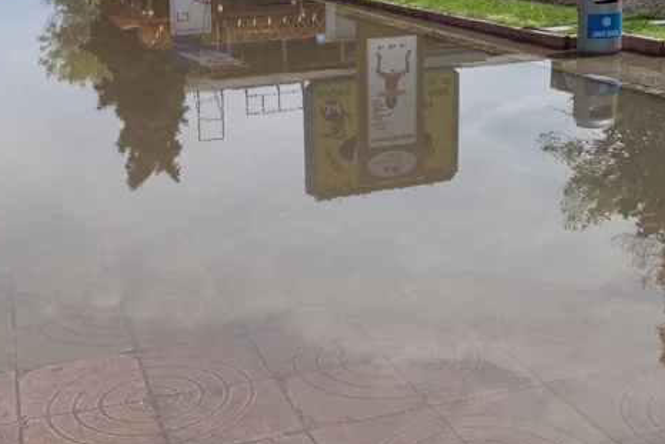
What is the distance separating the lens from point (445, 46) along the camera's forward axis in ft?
51.8

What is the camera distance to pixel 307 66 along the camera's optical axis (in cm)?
1437

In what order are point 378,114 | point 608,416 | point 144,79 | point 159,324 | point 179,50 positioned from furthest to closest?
point 179,50 > point 144,79 > point 378,114 > point 159,324 > point 608,416

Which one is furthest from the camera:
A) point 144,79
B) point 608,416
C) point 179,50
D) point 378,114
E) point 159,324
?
point 179,50

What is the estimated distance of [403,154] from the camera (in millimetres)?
9395

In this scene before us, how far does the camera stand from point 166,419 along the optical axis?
478cm

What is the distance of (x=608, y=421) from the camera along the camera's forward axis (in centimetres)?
464

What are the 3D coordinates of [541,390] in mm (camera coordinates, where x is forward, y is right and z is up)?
(4947, 1005, -809)

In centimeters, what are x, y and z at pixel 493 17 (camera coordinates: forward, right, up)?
(1803, 283, 360)

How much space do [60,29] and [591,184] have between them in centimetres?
1357

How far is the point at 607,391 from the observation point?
4914mm

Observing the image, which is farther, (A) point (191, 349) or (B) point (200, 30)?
(B) point (200, 30)

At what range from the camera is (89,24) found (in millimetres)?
20047

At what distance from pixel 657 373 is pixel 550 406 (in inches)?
26.5

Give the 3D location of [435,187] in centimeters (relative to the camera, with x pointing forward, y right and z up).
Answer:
(844, 85, 28)

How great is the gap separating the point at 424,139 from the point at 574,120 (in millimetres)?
1931

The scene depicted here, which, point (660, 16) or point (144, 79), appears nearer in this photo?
point (144, 79)

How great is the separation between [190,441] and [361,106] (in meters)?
6.97

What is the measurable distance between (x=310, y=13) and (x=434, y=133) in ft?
40.3

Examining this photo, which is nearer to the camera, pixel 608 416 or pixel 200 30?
pixel 608 416

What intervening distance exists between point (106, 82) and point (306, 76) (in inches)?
102

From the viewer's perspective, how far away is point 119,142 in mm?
10213

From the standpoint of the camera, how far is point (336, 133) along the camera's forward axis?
9940mm
